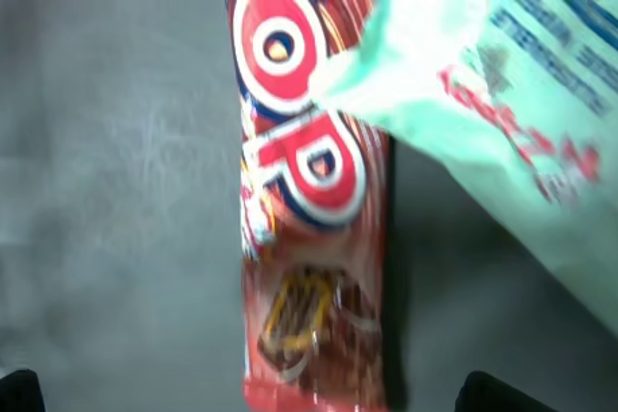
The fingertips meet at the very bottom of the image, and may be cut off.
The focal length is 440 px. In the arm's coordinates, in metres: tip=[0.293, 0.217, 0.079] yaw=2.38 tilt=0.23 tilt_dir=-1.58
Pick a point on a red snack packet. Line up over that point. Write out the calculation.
Red snack packet: pixel (317, 243)
Spot straight below the gripper: (265, 311)
Offset right in the image ≈ 0.015 m
Offset up in the image ≈ 0.023 m
Image right, in the arm's axes = (cos(yaw), sin(yaw)) = (cos(2.38), sin(2.38)) = (-0.724, 0.690)
Image up, in the arm's axes = (-sin(yaw), cos(yaw)) = (-0.690, -0.724)
Move = offset right × image right + offset up × image up = 0.015 × (-0.724, 0.690) + 0.023 × (-0.690, -0.724) = (-0.027, -0.006) m
Target = tip + move = (0.293, 0.217) + (-0.027, -0.006) = (0.266, 0.211) m
Length of the move = √((-0.027)² + (-0.006)²) = 0.028 m
Lined up to begin with (within 0.02 m)? 0.028 ≥ 0.02, so no
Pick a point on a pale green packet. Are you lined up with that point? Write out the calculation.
Pale green packet: pixel (540, 121)
Spot straight below the gripper: (265, 311)
Offset right in the image ≈ 0.062 m
Offset up in the image ≈ 0.058 m
Image right, in the arm's axes = (cos(yaw), sin(yaw)) = (cos(2.38), sin(2.38)) = (-0.724, 0.690)
Image up, in the arm's axes = (-sin(yaw), cos(yaw)) = (-0.690, -0.724)
Move = offset right × image right + offset up × image up = 0.062 × (-0.724, 0.690) + 0.058 × (-0.690, -0.724) = (-0.085, 0.001) m
Target = tip + move = (0.293, 0.217) + (-0.085, 0.001) = (0.208, 0.218) m
Length of the move = √((-0.085)² + 0.001²) = 0.085 m
Lined up (within 0.02 m)? 0.085 ≥ 0.02, so no
